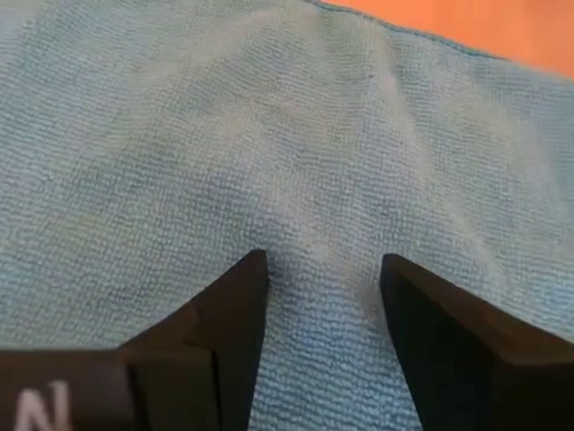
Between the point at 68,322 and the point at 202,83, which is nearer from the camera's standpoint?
the point at 68,322

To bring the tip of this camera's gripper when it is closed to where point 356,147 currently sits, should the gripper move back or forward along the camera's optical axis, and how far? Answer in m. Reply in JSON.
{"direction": "forward", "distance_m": 0.020}

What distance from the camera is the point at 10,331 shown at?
0.102 m

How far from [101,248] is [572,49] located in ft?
0.617

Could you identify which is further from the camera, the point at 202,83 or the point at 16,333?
the point at 202,83

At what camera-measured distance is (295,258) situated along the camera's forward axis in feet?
0.372

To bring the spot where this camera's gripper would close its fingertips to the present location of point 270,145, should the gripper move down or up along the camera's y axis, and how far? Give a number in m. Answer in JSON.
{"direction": "up", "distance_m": 0.042}

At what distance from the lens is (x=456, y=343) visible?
70 millimetres

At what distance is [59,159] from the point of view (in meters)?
0.121

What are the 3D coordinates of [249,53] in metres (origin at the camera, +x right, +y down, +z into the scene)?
(-0.013, -0.057, 0.137)

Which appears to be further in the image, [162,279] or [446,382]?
[162,279]

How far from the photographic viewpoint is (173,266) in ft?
0.365

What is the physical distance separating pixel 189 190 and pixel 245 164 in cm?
1.9

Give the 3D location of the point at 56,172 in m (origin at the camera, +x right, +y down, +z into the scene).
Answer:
(-0.072, -0.013, 0.119)

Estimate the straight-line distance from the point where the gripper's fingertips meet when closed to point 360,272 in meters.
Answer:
0.014

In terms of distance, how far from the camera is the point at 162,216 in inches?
4.59

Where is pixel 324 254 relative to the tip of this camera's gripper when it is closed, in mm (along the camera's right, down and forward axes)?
(2, -7, 6)

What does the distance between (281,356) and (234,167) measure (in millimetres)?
58

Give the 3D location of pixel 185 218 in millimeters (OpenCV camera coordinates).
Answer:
(-31, 1, 117)

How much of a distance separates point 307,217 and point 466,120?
0.230 feet

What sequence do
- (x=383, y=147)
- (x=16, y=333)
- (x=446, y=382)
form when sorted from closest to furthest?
(x=446, y=382) → (x=16, y=333) → (x=383, y=147)

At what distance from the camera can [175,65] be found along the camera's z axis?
13.5 cm

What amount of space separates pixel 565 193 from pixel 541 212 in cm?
1.2

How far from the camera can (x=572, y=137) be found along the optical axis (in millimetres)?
141

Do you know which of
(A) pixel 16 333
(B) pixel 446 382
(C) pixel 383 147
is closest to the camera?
(B) pixel 446 382

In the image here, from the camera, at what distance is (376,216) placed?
0.123 metres
